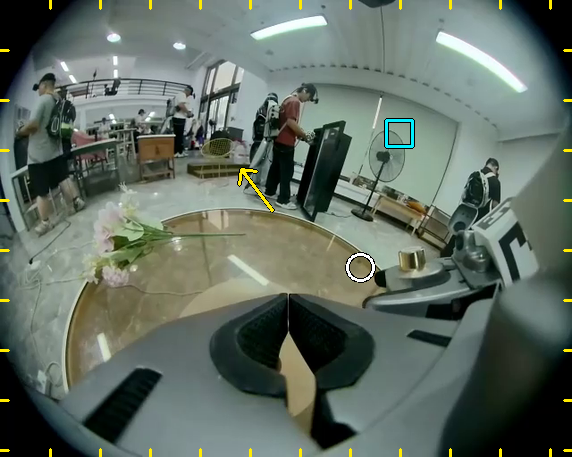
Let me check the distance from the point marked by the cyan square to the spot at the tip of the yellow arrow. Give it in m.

3.42

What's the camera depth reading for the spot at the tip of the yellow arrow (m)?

2.81

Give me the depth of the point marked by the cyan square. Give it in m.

1.86

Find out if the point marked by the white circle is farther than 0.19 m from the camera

Yes

